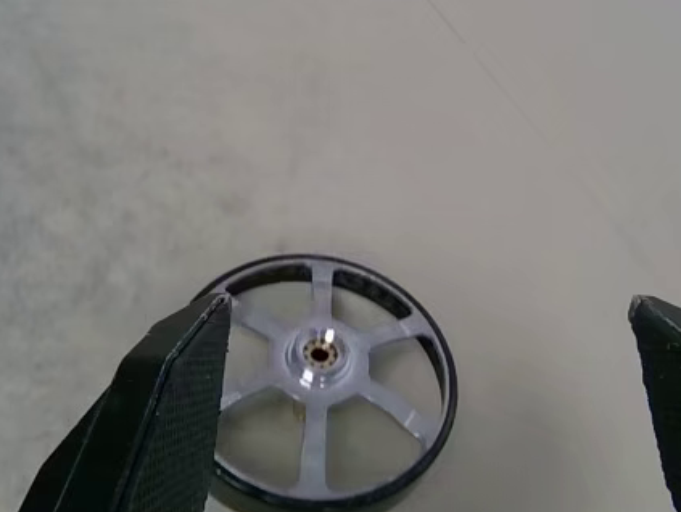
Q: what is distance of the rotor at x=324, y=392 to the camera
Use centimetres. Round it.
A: About 15 centimetres from the camera.
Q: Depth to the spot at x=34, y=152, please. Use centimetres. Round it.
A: The camera is 19 centimetres from the spot at x=34, y=152.
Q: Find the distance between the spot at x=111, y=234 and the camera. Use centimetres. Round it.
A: Around 18 centimetres.
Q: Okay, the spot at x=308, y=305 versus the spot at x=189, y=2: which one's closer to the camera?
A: The spot at x=308, y=305, by the look of it.
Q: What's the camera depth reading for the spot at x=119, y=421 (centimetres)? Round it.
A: I'd say 7 centimetres.
